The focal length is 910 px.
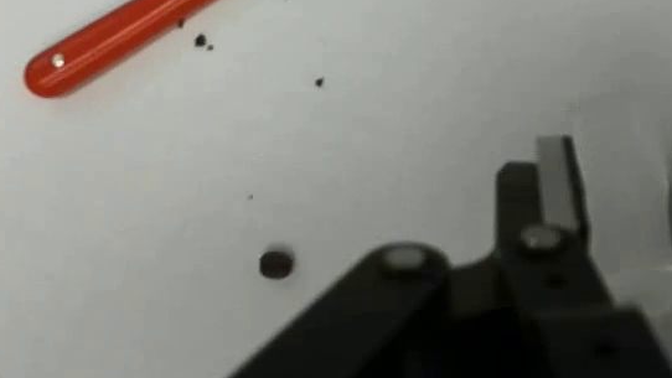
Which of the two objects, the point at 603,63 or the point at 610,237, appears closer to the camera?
the point at 610,237

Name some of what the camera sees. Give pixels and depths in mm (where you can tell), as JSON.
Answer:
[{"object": "spoon", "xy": [139, 27], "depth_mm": 333}, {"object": "jug", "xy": [649, 244]}]

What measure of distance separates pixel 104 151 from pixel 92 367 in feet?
0.248

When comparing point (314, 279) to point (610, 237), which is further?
point (314, 279)

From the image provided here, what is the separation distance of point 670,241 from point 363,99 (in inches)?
7.18

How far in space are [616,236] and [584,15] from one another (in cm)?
17.2

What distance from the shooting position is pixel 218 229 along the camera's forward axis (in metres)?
0.330

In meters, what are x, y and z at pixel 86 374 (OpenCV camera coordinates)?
(-0.085, 0.064, 0.340)

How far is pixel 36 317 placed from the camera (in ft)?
1.134

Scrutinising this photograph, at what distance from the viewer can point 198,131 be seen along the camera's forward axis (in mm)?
334

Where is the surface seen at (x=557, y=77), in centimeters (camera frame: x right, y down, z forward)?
(7.6, -3.8, 30.5)

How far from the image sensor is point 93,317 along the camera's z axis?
34.0 centimetres

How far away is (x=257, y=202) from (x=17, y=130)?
0.095 m

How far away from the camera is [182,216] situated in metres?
0.334

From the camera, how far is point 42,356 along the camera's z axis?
344 millimetres

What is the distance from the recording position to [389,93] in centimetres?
31.9

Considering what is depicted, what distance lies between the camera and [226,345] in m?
0.328
